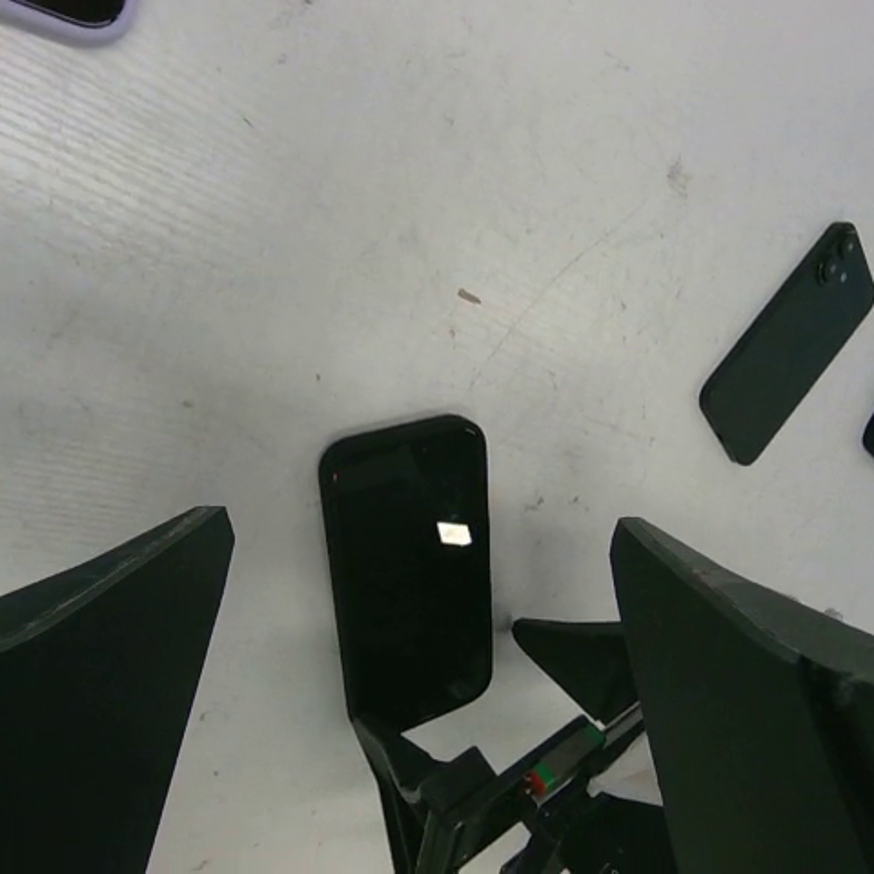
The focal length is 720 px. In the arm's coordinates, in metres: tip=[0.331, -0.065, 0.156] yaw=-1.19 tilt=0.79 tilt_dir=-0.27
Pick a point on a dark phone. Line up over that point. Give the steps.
Dark phone: pixel (412, 592)
Spot straight below the gripper: (233, 396)
Gap right in the image ≈ 0.072 m
Gap up in the image ≈ -0.099 m
Image right, in the arm's axes = (cos(yaw), sin(yaw)) = (cos(-1.19), sin(-1.19)) = (0.372, -0.928)
Image up, in the arm's axes = (-sin(yaw), cos(yaw)) = (0.928, 0.372)
Move = gap right · image right + gap up · image up = 0.072 · (0.372, -0.928) + (-0.099) · (0.928, 0.372) = (-0.065, -0.104) m
New position = tip + move = (0.331, -0.065) + (-0.065, -0.104) = (0.266, -0.169) m
Distance to move = √((-0.065)² + (-0.104)²) = 0.123 m
Lined up to begin with (within 0.02 m)? 0.123 ≥ 0.02, so no
